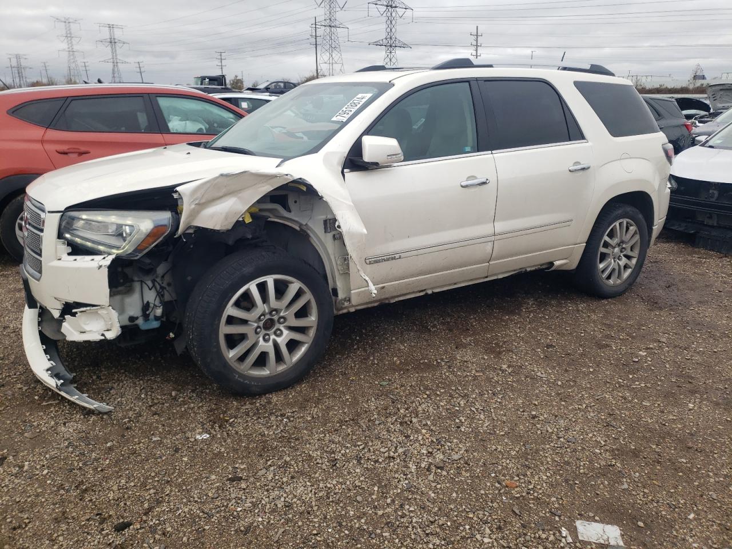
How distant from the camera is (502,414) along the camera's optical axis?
10.4 feet

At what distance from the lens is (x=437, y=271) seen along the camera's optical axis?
383 centimetres

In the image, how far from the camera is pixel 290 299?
325cm

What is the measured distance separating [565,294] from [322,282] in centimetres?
258

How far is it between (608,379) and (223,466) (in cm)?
237

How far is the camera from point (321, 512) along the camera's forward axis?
2.44 meters

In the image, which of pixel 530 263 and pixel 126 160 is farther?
pixel 530 263

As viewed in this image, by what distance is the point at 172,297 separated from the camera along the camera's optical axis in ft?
10.6

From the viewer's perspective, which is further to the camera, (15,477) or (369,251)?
(369,251)

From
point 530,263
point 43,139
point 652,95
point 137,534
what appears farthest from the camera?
point 652,95

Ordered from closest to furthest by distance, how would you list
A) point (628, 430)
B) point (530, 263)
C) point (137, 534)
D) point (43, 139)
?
point (137, 534) < point (628, 430) < point (530, 263) < point (43, 139)

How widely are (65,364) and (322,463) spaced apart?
196 centimetres

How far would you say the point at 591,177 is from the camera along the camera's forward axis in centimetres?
438

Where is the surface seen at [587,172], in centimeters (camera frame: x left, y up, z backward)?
(-168, 77, -435)

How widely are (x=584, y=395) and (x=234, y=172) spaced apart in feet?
7.76

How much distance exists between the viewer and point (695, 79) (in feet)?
135

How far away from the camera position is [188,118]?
6551mm

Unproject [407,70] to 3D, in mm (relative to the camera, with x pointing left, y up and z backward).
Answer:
(-292, 1434, -4027)

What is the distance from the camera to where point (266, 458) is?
279 centimetres

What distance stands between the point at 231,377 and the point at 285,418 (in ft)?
1.22

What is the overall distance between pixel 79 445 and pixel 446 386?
6.62 ft

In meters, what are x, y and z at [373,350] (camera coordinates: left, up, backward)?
(-0.05, -0.52, -3.94)

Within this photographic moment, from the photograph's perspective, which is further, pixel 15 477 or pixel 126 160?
pixel 126 160
